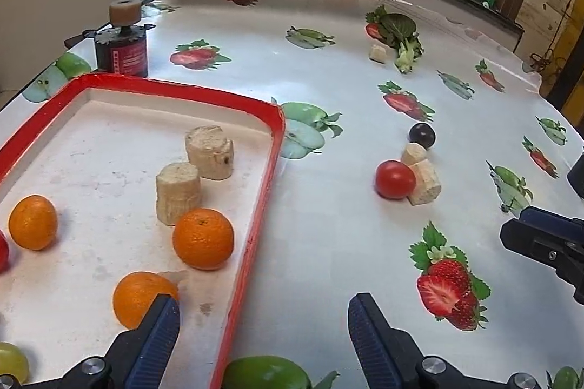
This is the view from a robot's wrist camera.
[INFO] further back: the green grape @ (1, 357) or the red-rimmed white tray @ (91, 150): The red-rimmed white tray
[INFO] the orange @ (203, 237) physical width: 34 millimeters
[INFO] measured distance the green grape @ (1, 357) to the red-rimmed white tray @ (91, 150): 180 millimeters
